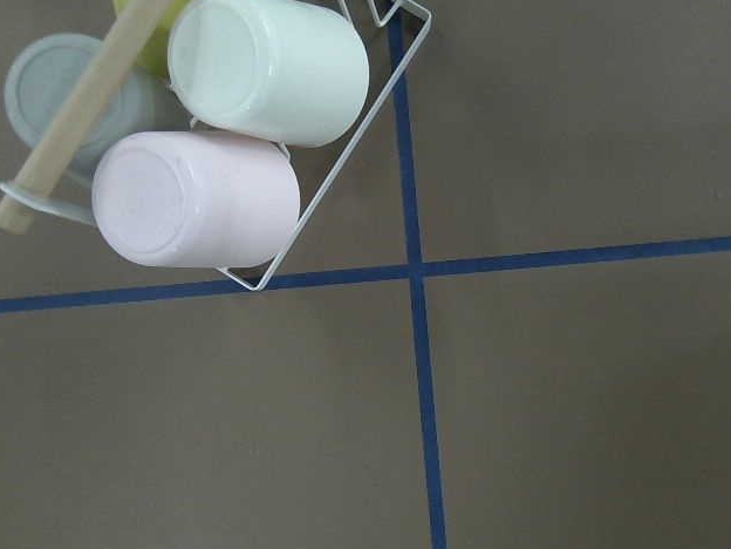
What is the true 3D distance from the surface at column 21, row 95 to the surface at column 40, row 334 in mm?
220 mm
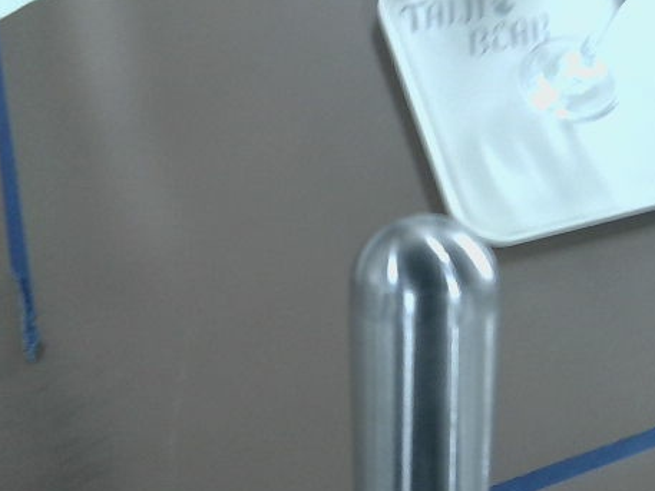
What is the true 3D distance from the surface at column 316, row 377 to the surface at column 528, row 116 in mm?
231 mm
